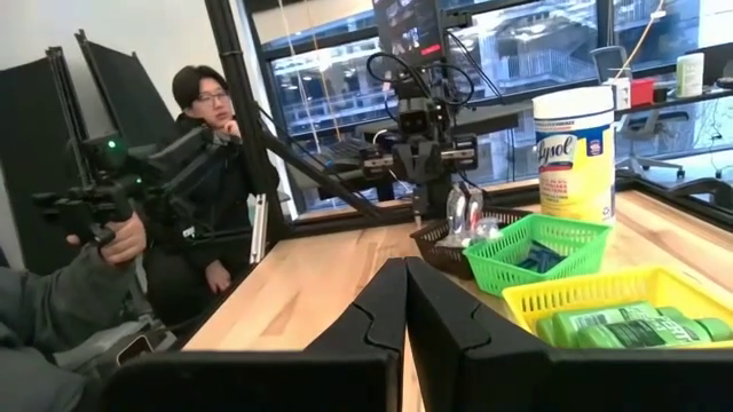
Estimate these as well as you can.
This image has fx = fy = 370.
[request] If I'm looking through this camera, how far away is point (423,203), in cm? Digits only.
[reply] 76.5
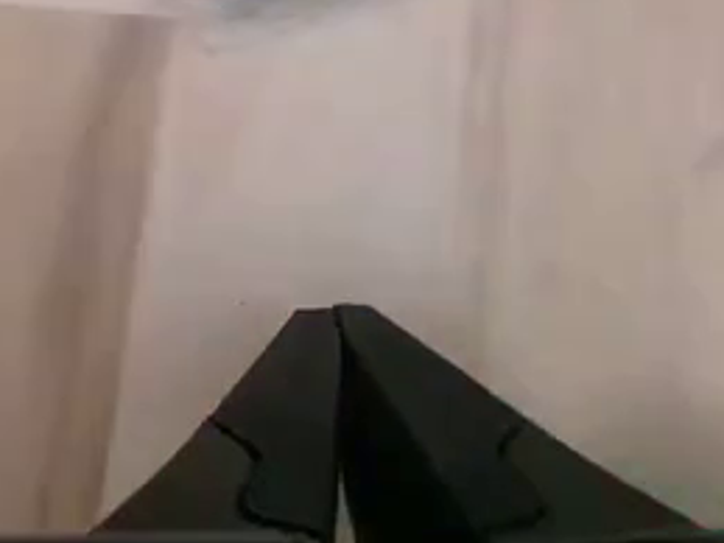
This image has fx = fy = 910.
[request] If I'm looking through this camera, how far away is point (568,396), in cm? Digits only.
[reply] 12.8
